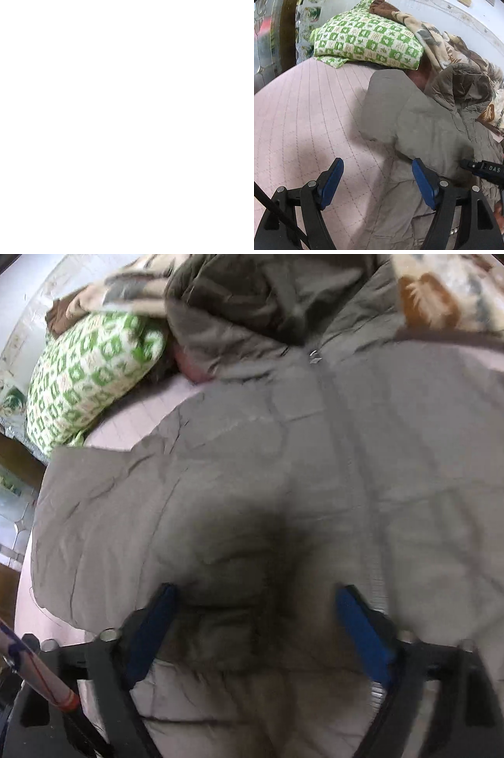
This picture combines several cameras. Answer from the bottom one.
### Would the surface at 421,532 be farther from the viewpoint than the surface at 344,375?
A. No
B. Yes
A

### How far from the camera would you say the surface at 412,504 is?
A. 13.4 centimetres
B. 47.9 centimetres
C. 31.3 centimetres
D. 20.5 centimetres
A

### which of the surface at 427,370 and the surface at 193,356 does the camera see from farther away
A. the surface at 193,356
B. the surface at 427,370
A

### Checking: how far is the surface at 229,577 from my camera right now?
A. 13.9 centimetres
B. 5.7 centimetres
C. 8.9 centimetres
A

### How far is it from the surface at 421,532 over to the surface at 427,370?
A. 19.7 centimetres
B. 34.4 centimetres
A

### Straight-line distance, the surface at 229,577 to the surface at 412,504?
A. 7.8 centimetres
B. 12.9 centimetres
B

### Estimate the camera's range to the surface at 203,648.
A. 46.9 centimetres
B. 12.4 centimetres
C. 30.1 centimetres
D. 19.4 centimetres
B

